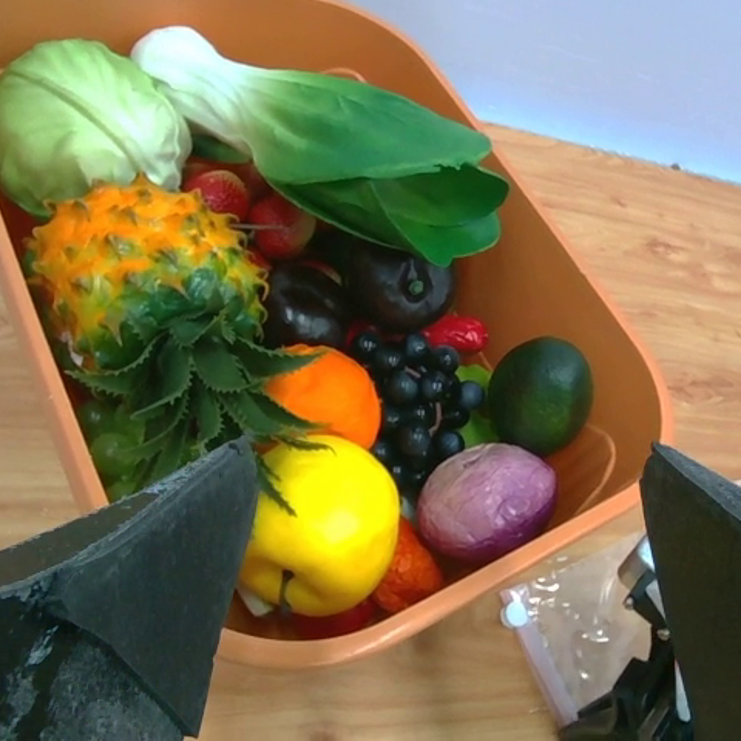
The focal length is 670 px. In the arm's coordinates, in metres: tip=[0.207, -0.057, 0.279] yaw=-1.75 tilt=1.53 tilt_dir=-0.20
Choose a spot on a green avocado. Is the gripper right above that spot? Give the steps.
Green avocado: at (541, 385)
Where the gripper would land: (272, 694)
Gap right in the image ≈ 0.097 m
Gap up in the image ≈ 0.129 m
Image right, in the arm's axes = (cos(yaw), sin(yaw)) = (cos(-1.75), sin(-1.75)) = (-0.178, -0.984)
Image up, in the arm's axes = (-sin(yaw), cos(yaw)) = (0.984, -0.178)
Move = gap right · image right + gap up · image up = 0.097 · (-0.178, -0.984) + 0.129 · (0.984, -0.178) = (0.110, -0.118) m
Target = tip + move = (0.207, -0.057) + (0.110, -0.118) = (0.317, -0.175) m
Distance to move = √(0.110² + (-0.118)²) = 0.161 m
Lined up (within 0.02 m)? 0.161 ≥ 0.02, so no
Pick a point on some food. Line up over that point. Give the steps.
Food: at (485, 502)
Where the gripper would land: (272, 694)
Gap right in the image ≈ 0.072 m
Gap up in the image ≈ 0.067 m
Image right, in the arm's axes = (cos(yaw), sin(yaw)) = (cos(-1.75), sin(-1.75)) = (-0.178, -0.984)
Image up, in the arm's axes = (-sin(yaw), cos(yaw)) = (0.984, -0.178)
Move = gap right · image right + gap up · image up = 0.072 · (-0.178, -0.984) + 0.067 · (0.984, -0.178) = (0.053, -0.083) m
Target = tip + move = (0.207, -0.057) + (0.053, -0.083) = (0.260, -0.140) m
Distance to move = √(0.053² + (-0.083)²) = 0.098 m
Lined up already (within 0.02 m)? 0.098 ≥ 0.02, so no
